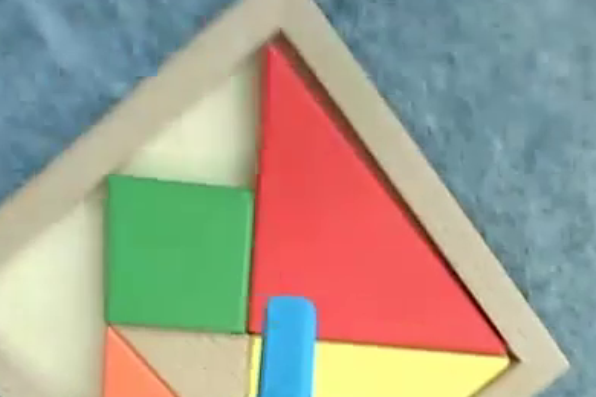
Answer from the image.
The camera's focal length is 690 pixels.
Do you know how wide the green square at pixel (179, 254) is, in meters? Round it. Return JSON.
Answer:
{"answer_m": 0.04}
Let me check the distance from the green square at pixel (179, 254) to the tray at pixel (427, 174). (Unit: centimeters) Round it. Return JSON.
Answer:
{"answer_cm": 6}
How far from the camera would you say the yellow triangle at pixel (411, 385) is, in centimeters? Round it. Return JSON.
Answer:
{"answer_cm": 18}
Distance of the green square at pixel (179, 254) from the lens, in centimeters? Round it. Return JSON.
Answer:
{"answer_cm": 17}
